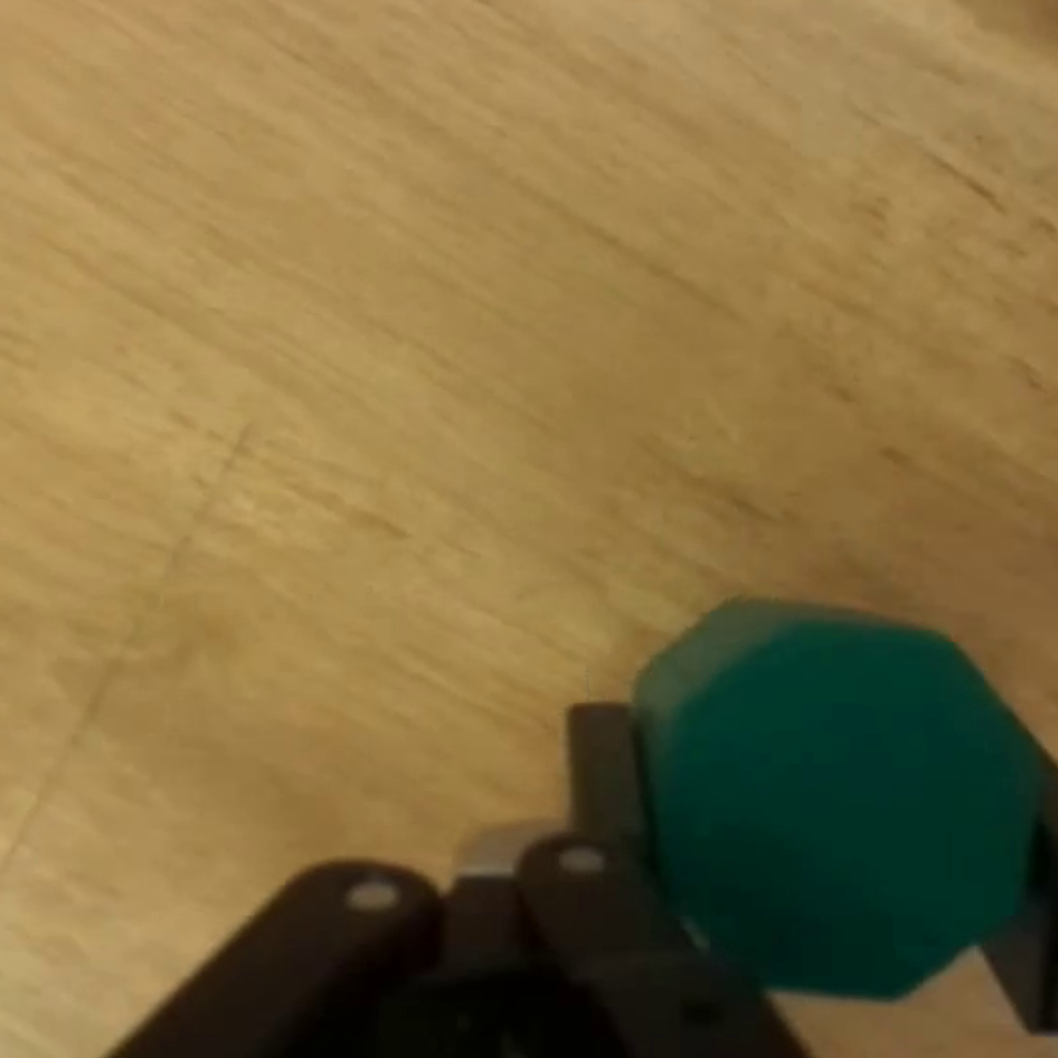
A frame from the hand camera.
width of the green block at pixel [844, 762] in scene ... 3.9 centimeters
